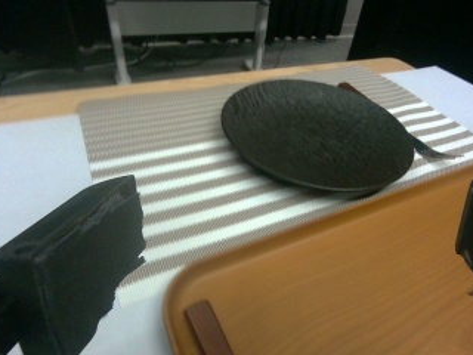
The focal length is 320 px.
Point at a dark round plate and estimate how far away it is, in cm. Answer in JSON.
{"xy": [309, 132], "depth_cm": 36.2}
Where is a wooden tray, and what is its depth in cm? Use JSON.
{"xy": [356, 284], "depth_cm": 22.9}
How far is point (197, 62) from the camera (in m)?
2.002
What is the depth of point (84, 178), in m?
0.277
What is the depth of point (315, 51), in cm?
241.8
